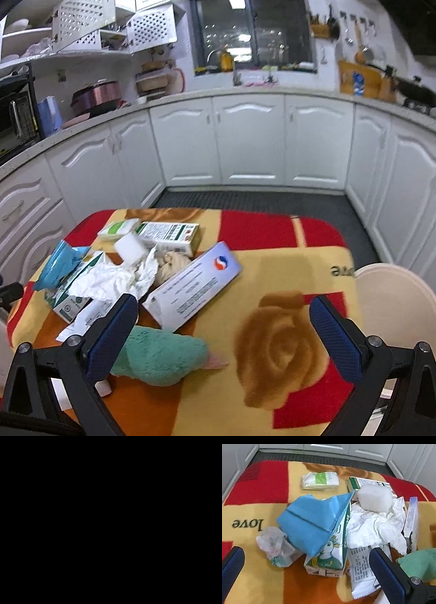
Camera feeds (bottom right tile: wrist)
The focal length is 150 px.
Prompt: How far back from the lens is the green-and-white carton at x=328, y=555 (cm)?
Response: The camera is 17.0 cm from the green-and-white carton at x=328, y=555.

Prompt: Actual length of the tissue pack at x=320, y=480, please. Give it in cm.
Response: Best guess, 7.9 cm.

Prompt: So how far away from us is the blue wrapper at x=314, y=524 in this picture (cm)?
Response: Somewhere near 17.9 cm.

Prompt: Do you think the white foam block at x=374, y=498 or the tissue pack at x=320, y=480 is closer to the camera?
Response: That's the white foam block.

